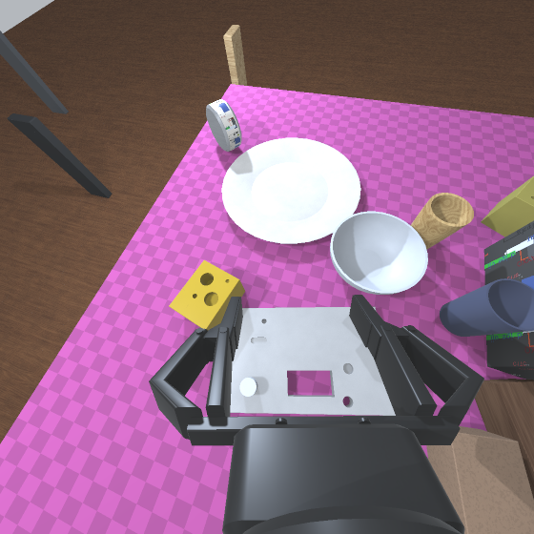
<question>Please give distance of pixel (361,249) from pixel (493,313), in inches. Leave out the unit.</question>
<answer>6.6</answer>
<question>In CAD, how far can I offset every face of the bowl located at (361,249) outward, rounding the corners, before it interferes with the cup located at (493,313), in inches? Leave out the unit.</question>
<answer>2.0</answer>
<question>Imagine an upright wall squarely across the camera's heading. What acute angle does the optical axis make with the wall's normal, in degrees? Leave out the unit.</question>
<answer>66</answer>
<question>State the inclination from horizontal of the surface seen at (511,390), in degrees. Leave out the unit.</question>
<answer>0</answer>
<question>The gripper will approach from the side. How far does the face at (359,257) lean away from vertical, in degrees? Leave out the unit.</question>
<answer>90</answer>
